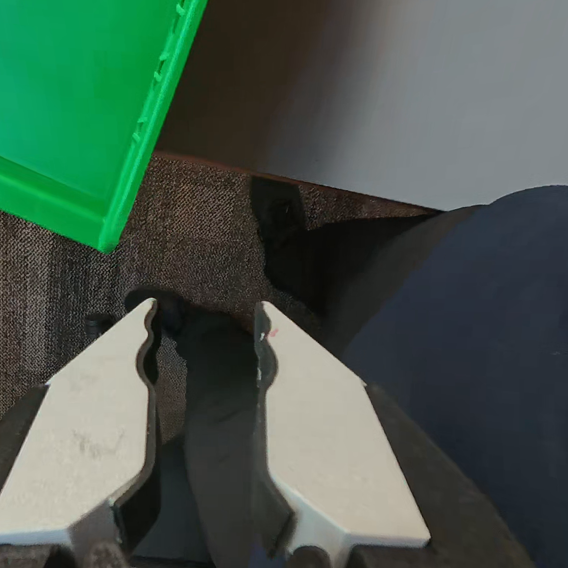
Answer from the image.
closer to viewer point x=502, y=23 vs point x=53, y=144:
Point x=53, y=144.
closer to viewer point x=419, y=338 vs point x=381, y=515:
Point x=381, y=515.
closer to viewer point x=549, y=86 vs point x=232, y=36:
Point x=232, y=36.
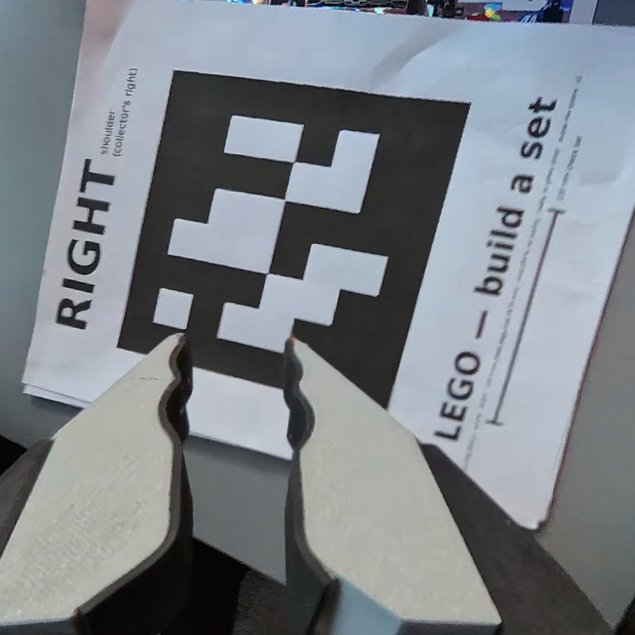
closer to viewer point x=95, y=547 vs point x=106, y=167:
Point x=95, y=547.
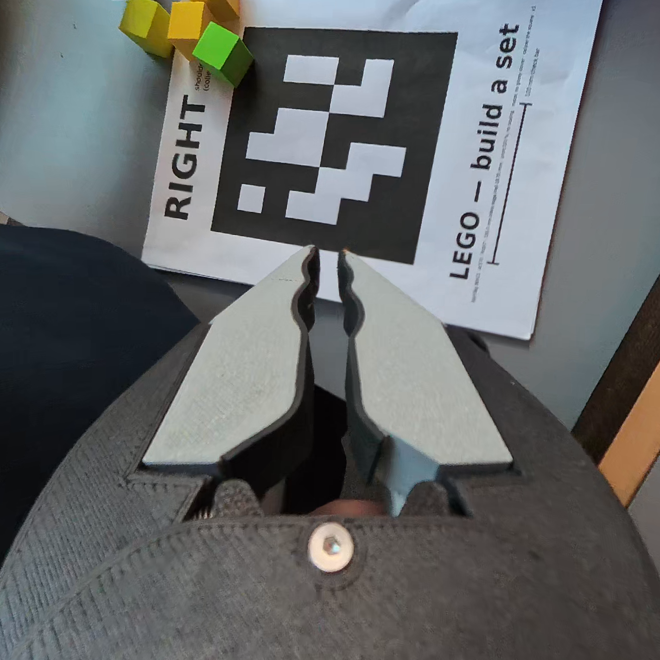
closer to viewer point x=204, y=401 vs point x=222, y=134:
Point x=204, y=401.
